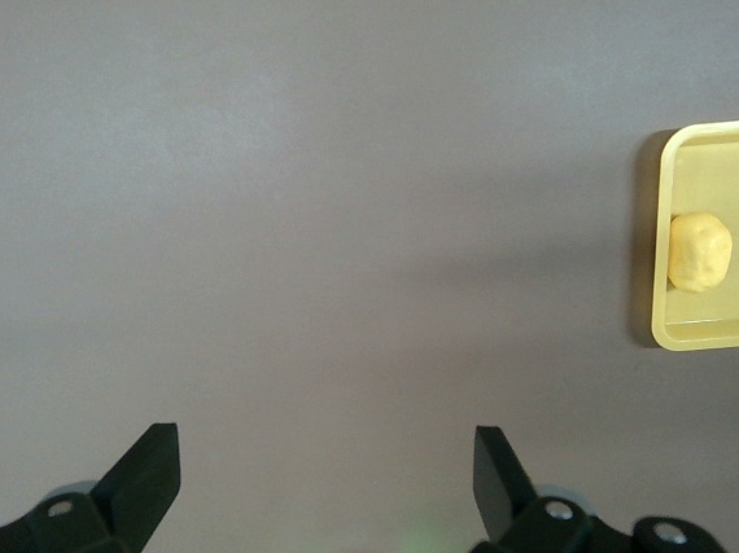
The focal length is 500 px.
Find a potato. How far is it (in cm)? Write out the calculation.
Pixel: (699, 250)
Edge pixels: (700, 213), (700, 292)
Size in the image = 292 − 213 = 79 px
Real size ≈ 8.9 cm
Distance = focal length × real size ÷ size in the image = 500 × 8.9 ÷ 79 = 56.3 cm
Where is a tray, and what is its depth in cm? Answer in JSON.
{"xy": [718, 161], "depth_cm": 56.5}
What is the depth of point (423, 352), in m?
0.607
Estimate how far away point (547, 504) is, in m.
0.109
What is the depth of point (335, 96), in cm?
54.7
